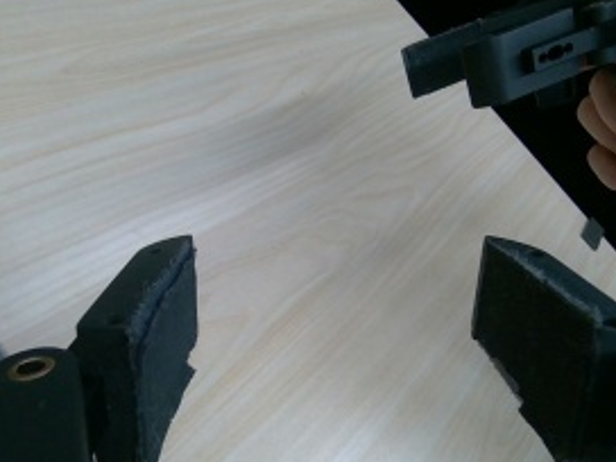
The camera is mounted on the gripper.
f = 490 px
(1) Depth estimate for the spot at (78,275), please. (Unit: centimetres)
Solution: 23.9
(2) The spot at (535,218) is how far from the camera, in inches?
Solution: 18.9
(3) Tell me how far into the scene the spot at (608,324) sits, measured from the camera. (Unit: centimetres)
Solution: 7.0
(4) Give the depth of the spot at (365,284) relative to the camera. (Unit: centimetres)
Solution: 33.0
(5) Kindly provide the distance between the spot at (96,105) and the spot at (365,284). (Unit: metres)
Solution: 0.203
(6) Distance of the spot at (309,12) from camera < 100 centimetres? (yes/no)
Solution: yes
